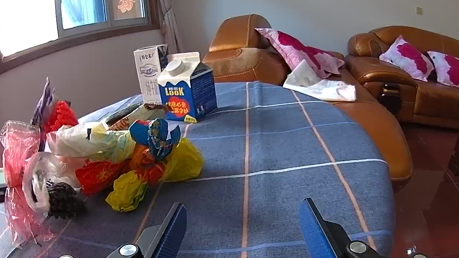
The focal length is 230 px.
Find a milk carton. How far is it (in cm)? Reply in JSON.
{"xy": [186, 83], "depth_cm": 34.0}
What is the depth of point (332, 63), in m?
1.638
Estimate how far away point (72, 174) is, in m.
0.196
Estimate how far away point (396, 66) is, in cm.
153.8
